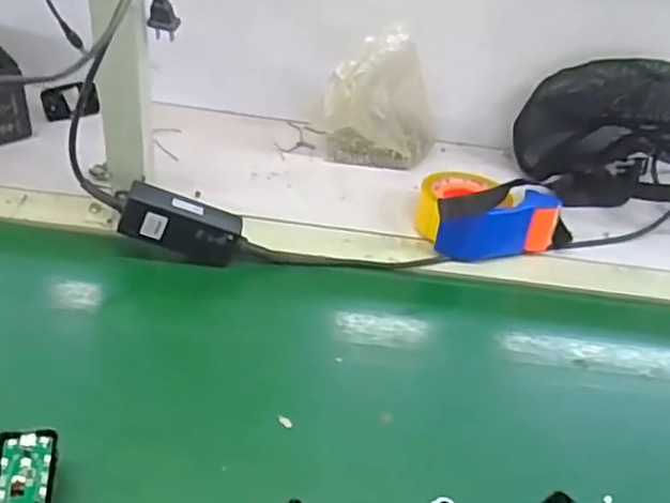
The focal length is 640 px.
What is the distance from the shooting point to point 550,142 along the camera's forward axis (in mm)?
876

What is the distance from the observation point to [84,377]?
66.3 centimetres

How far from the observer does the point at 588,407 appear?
600 millimetres

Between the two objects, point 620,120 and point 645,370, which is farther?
point 620,120

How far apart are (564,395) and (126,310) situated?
0.46 meters

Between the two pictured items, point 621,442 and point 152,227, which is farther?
point 152,227

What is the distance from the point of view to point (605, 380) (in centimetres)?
62.0

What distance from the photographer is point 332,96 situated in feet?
2.59

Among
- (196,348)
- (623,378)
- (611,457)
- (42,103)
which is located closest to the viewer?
(611,457)

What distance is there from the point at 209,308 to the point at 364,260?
18.4cm

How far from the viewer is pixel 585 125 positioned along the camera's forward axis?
0.86 metres

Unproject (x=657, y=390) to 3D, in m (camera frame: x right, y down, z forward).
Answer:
(0.314, 0.135, 0.622)

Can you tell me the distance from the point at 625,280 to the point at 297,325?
381mm

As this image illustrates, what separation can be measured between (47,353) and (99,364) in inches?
2.03

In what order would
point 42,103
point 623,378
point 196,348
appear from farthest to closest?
point 42,103 → point 196,348 → point 623,378

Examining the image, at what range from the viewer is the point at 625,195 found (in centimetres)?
86.8

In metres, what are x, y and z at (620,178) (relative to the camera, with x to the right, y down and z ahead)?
(0.406, -0.104, 0.910)

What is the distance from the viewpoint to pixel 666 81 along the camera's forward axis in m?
0.79

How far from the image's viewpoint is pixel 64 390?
653mm

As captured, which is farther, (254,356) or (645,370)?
(254,356)

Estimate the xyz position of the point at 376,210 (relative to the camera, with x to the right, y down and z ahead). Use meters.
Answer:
(0.050, -0.050, 0.777)

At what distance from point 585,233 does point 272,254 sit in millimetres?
399

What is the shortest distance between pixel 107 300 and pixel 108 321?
23mm
